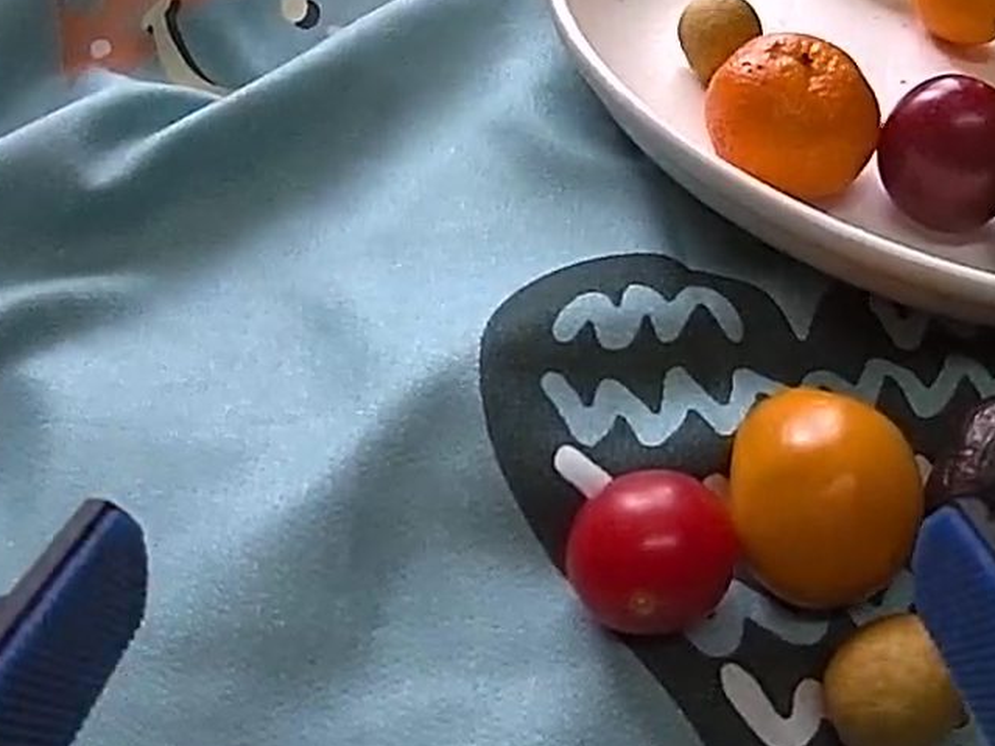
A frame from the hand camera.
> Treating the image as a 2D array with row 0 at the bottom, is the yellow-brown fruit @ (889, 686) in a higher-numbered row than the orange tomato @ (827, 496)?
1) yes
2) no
2) no
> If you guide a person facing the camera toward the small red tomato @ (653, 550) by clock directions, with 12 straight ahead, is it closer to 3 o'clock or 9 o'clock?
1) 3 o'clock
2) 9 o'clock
2) 9 o'clock
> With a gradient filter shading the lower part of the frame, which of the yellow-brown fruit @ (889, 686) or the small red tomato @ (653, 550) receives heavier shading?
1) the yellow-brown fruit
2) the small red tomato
1) the yellow-brown fruit
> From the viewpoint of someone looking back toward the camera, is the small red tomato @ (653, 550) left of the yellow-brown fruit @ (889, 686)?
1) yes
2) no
2) no
